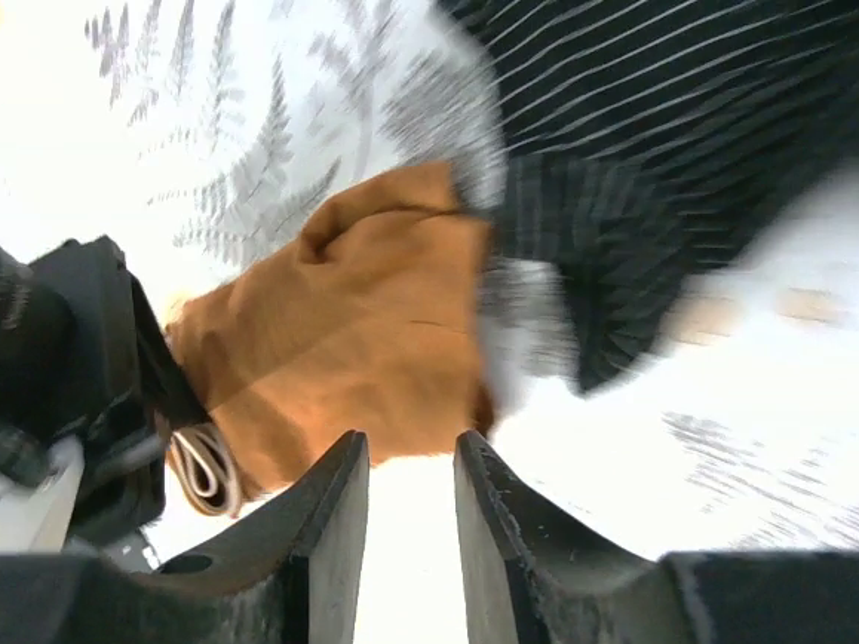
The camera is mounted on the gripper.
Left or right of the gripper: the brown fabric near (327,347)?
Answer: The brown fabric near (327,347) lies to the gripper's left.
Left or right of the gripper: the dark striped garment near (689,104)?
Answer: The dark striped garment near (689,104) lies to the gripper's right.
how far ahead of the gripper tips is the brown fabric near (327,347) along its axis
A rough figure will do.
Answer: The gripper's remaining advance to be level with the brown fabric near (327,347) is 7 cm.
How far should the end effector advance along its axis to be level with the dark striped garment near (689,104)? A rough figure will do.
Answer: Ignoring sideways offset, the dark striped garment near (689,104) is ahead of the fingertips along the gripper's pointing direction by 7 cm.
